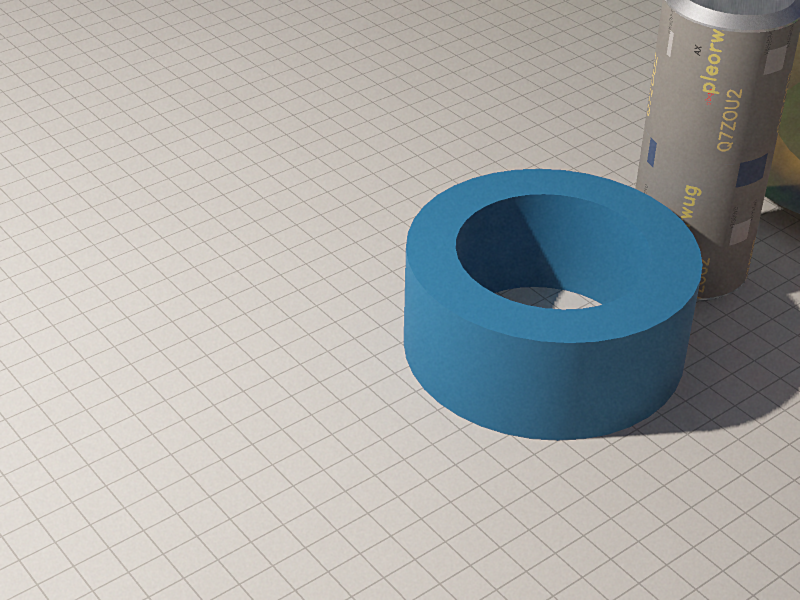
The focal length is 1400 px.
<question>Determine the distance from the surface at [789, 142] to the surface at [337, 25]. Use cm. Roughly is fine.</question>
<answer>26 cm</answer>
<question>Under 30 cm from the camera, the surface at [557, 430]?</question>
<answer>No</answer>
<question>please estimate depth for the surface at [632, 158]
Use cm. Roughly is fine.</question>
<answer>69 cm</answer>
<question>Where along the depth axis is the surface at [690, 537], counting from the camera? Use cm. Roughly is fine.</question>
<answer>49 cm</answer>
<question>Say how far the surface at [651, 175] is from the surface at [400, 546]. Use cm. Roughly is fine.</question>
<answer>19 cm</answer>
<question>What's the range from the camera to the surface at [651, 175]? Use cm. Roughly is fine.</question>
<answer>57 cm</answer>
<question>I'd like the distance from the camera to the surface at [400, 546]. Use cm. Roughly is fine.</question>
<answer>49 cm</answer>
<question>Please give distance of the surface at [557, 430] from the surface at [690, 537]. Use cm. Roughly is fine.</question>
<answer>6 cm</answer>
